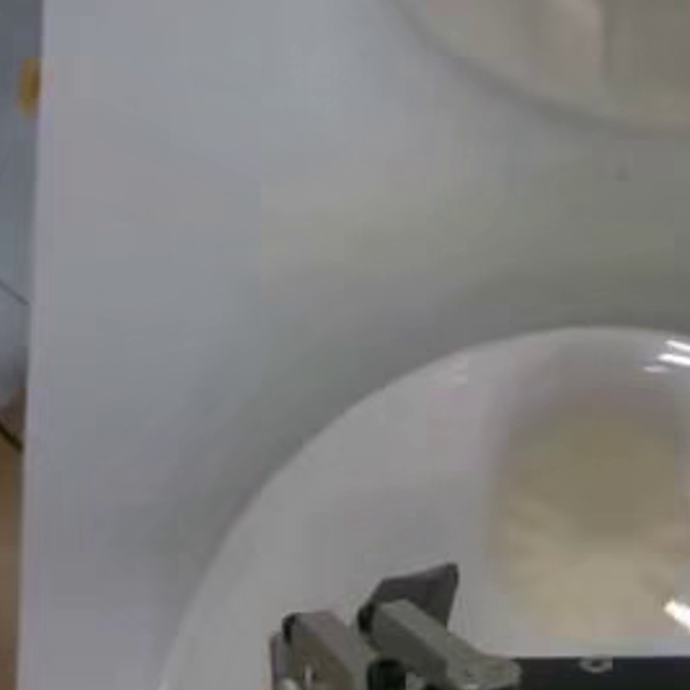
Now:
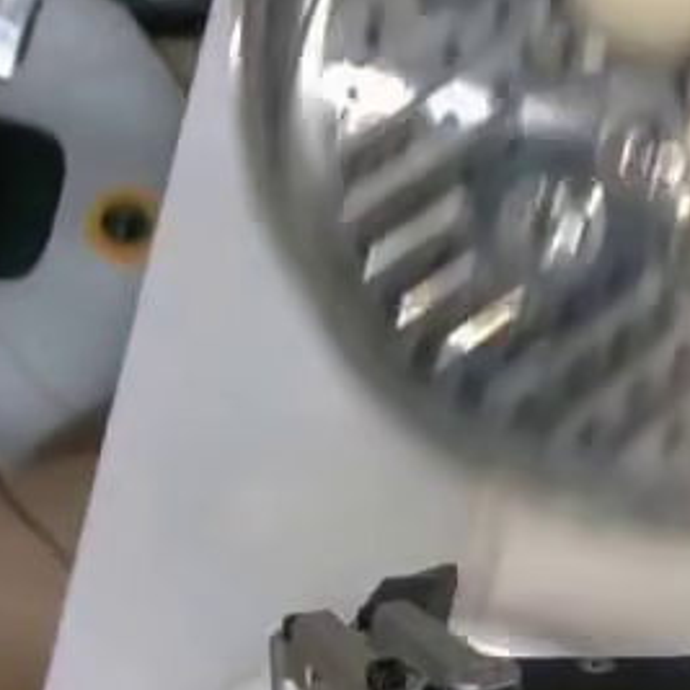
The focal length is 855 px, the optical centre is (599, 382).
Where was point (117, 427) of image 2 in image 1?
[53, 143]
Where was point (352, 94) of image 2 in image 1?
out of view
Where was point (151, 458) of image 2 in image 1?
[109, 180]
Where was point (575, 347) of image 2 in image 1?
out of view
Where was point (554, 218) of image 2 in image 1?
out of view
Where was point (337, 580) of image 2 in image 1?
[401, 313]
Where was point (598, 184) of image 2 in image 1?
out of view
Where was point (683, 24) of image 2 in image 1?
out of view
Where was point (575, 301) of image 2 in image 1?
out of view
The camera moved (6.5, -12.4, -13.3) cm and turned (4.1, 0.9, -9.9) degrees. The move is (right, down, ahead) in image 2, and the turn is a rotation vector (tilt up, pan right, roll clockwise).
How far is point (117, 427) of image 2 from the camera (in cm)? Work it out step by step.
Match in image 1: (53, 143)
Lens distortion: too large to triangulate
Estimated depth ≈ 45.0 cm
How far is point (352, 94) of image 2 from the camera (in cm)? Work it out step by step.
Match in image 1: out of view, so can't triangulate
Estimated depth ≈ 33.8 cm
